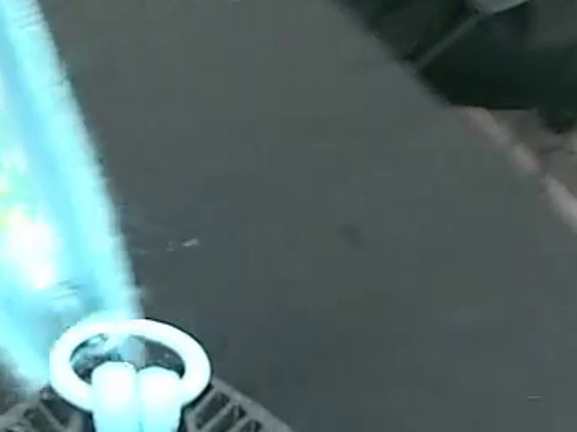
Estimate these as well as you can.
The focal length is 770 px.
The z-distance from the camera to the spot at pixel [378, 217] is 16.3 in.
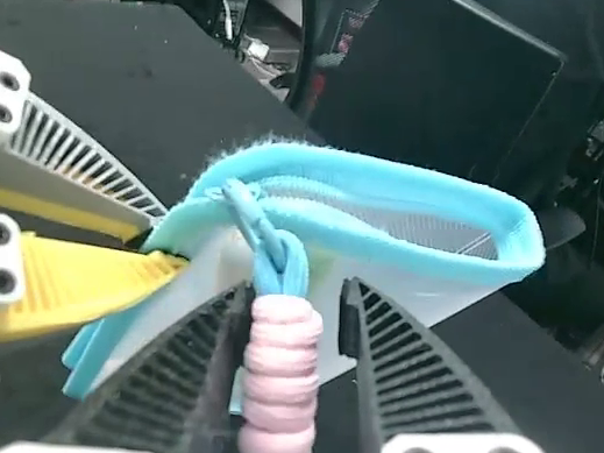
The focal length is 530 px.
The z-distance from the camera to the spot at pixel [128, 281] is 6.5 in.
